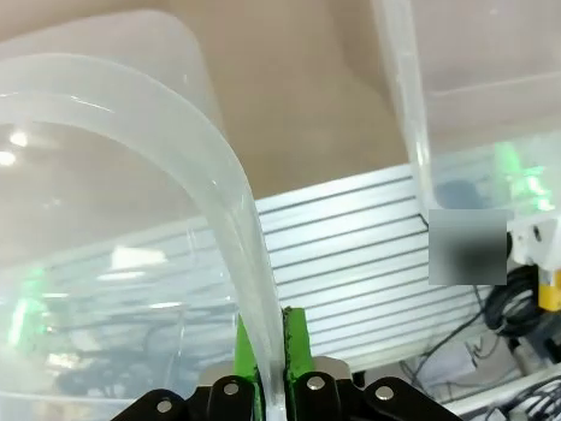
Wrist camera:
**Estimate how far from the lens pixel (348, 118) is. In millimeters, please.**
301 mm

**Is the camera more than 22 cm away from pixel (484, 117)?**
yep

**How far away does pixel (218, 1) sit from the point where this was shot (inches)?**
9.6 in

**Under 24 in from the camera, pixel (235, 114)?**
yep

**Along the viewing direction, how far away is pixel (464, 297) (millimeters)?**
644 mm

